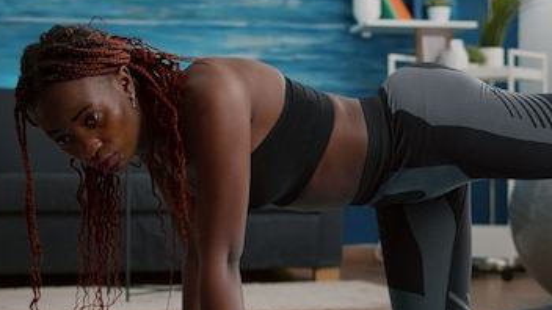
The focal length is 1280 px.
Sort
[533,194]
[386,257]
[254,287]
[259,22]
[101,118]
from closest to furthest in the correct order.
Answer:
[101,118] → [386,257] → [533,194] → [254,287] → [259,22]

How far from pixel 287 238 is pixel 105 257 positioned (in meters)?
3.18

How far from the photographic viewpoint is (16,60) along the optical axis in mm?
5933

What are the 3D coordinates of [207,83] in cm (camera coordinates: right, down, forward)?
(-11, -12, 210)

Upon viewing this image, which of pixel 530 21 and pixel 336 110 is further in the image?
pixel 530 21

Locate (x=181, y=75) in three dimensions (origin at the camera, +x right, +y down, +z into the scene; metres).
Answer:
(-0.16, -0.13, 2.14)

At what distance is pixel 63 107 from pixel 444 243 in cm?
85

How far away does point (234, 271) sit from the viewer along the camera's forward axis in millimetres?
2133

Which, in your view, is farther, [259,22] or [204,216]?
[259,22]

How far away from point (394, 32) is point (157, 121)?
422 centimetres

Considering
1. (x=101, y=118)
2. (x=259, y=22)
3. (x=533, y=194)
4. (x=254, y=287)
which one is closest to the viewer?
(x=101, y=118)

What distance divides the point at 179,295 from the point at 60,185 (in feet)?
2.31

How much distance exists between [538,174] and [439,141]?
194 mm

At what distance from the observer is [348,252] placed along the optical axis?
632 centimetres

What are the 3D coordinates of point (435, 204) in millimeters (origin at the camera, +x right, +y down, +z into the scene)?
(310, 96, 2485)

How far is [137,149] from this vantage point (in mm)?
2136

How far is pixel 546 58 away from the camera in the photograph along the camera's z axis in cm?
588

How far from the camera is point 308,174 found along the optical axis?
2239 mm

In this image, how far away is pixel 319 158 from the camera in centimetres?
224

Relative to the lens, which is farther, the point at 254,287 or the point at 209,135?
the point at 254,287

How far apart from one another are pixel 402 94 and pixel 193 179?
1.33ft

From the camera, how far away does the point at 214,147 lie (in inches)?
81.4

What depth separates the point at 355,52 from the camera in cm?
625
